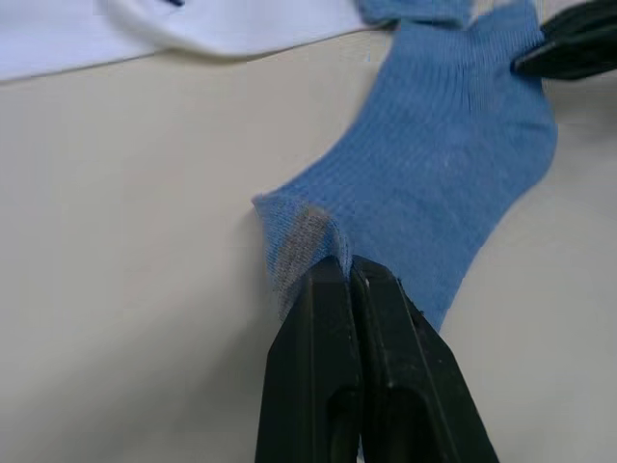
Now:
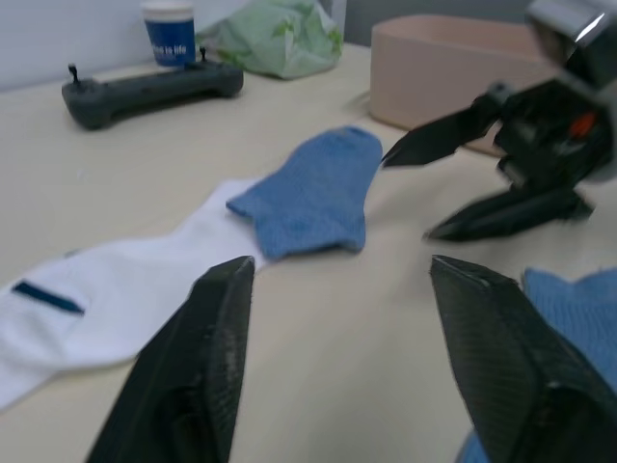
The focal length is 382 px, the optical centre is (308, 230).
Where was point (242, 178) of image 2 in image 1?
out of view
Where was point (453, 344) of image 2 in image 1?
on the gripper
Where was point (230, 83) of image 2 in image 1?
out of view
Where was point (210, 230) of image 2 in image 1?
out of view
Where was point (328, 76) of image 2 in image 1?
out of view
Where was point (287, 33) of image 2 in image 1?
out of view
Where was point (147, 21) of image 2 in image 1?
out of view
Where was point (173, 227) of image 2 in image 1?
out of view
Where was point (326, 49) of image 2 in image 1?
out of view
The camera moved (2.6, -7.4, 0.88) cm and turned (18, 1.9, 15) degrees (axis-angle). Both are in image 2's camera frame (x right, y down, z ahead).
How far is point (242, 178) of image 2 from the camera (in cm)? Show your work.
Match in image 1: out of view, so can't triangulate
Estimated depth ≈ 33.8 cm
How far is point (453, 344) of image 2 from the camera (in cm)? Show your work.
Match in image 1: it moves with the camera, so can't triangulate
Estimated depth ≈ 8.6 cm
